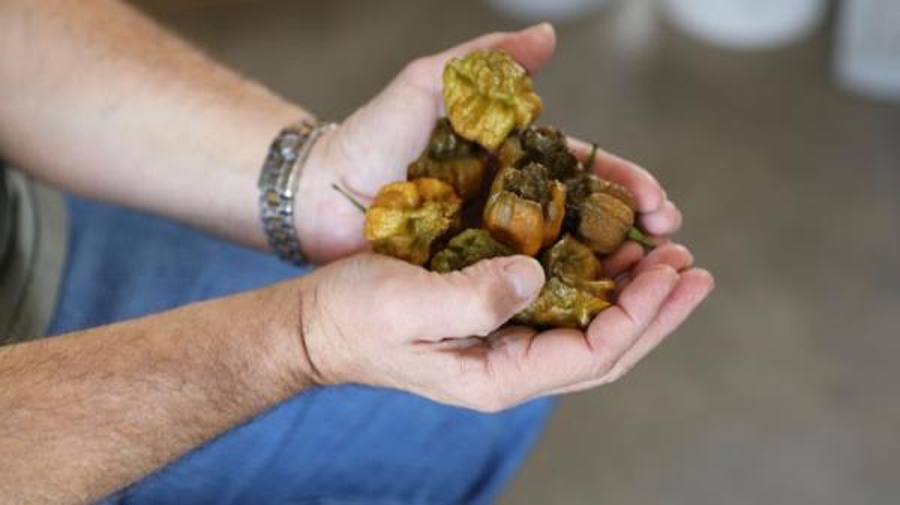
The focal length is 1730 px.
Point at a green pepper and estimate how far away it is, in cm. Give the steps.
Pixel: (452, 162)
Edges: (426, 147), (483, 182)
Size in the image = √((483 − 426)² + (182 − 147)²) = 67 px
Physical size ≈ 2.9 cm
Depth = focal length × physical size / size in the image = 1730 × 2.9 / 67 = 74.9 cm
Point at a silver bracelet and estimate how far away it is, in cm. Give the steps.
Pixel: (285, 186)
Edges: (275, 252), (297, 123)
Size in the image = √((297 − 275)² + (252 − 123)²) = 131 px
Physical size ≈ 6.4 cm
Depth = focal length × physical size / size in the image = 1730 × 6.4 / 131 = 84.5 cm
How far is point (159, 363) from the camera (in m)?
0.724
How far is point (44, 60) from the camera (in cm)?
83.9
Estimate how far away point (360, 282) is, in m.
0.707
